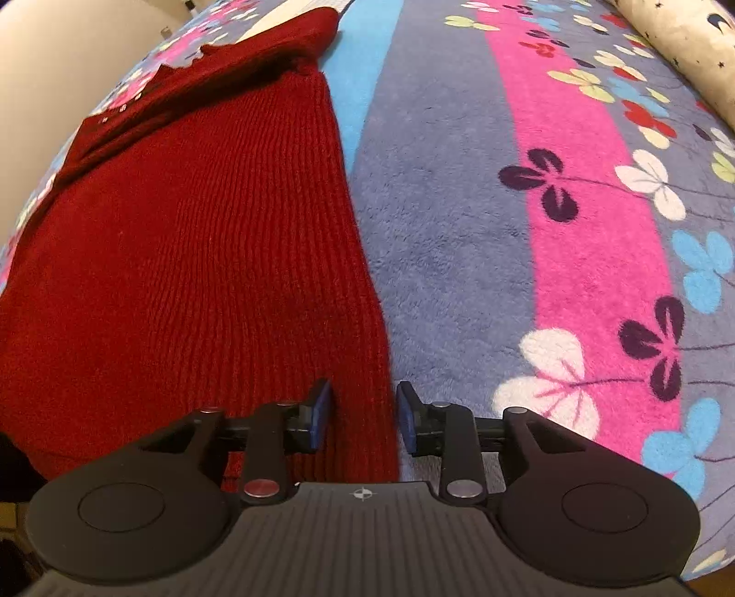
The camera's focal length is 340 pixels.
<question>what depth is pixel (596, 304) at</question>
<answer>Depth: 6.3 inches.</answer>
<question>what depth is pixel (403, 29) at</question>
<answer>Depth: 13.4 inches.</answer>
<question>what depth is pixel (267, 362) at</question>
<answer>Depth: 6.0 inches.</answer>
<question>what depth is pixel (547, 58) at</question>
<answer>Depth: 10.8 inches.</answer>
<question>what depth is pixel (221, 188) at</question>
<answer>Depth: 9.0 inches.</answer>
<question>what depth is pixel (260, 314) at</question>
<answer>Depth: 6.4 inches.</answer>
